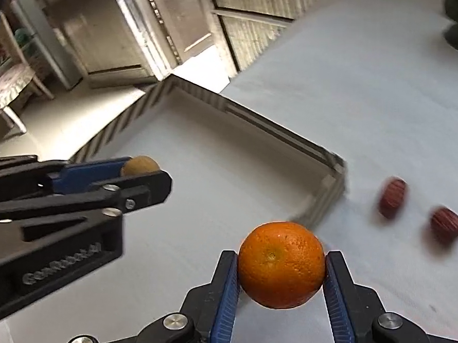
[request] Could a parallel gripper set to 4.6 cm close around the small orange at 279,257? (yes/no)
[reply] yes
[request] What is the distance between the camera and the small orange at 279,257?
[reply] 107 mm
